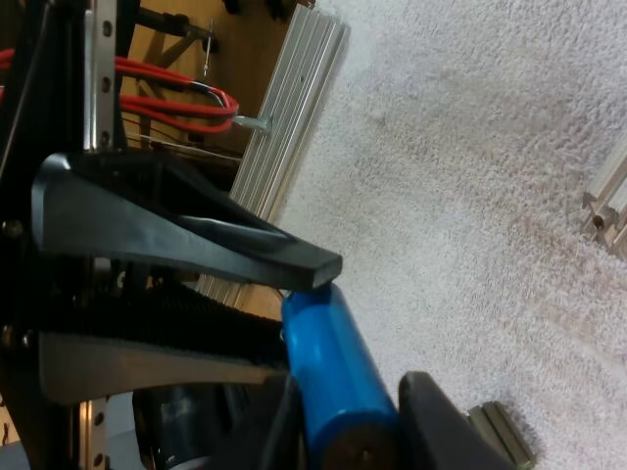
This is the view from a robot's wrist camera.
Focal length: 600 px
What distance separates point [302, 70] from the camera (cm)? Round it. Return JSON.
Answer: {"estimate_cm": 59}
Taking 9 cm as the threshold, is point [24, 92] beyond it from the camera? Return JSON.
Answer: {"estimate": true}
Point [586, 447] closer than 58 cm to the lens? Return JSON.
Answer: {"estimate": true}
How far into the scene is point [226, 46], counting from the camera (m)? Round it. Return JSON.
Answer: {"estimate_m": 2.29}
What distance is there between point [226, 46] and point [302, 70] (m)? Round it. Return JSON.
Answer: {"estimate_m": 1.83}
